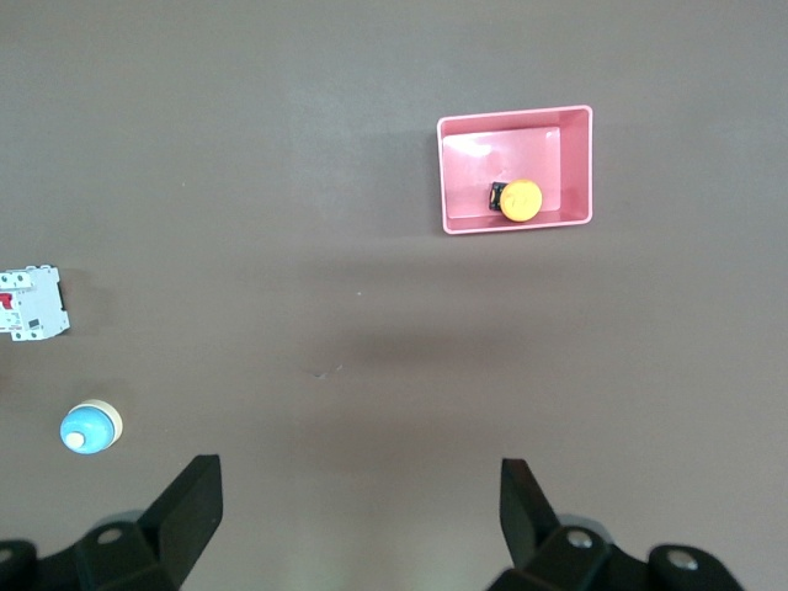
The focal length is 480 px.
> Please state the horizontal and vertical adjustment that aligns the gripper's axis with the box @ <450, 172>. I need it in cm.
Right: 7.2 cm and up: 15.3 cm
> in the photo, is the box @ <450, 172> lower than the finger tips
No
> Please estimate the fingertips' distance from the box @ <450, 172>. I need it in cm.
Approx. 41.3 cm
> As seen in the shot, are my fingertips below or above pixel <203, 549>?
Above
